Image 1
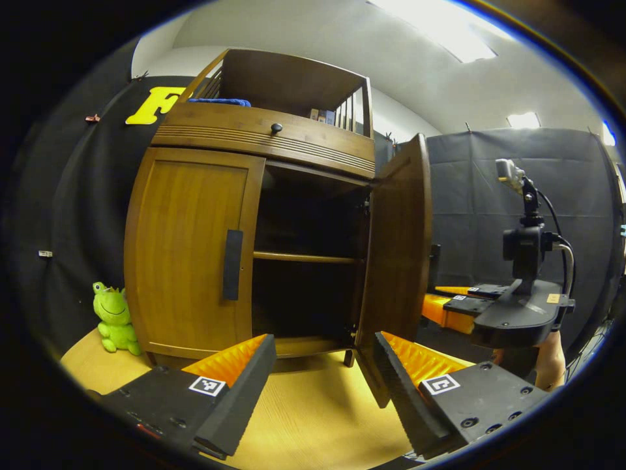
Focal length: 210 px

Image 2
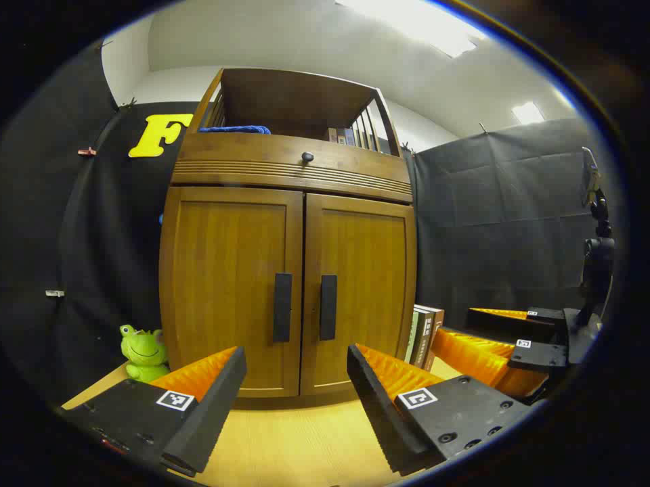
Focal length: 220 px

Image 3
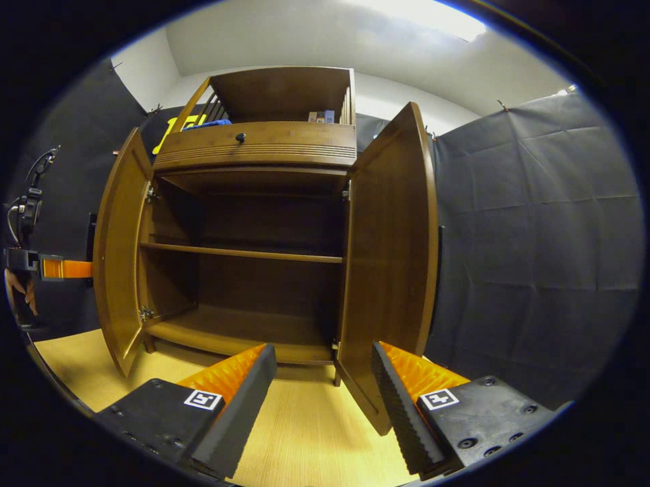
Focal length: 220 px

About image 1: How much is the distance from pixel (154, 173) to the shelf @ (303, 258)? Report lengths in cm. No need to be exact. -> 40
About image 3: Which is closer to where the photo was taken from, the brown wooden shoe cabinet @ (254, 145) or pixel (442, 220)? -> brown wooden shoe cabinet @ (254, 145)
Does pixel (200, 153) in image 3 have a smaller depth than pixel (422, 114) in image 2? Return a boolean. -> True
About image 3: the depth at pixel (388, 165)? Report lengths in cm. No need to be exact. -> 29
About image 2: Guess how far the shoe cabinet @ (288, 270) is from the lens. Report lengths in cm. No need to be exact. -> 41
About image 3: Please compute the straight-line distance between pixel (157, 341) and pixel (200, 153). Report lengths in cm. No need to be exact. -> 68
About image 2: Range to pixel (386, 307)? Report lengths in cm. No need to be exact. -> 48
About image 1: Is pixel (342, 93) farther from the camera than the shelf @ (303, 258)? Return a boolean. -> True
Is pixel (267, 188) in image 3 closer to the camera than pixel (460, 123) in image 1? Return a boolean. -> True
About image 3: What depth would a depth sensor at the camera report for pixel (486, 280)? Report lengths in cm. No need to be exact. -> 76
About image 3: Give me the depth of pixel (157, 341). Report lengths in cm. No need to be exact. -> 49
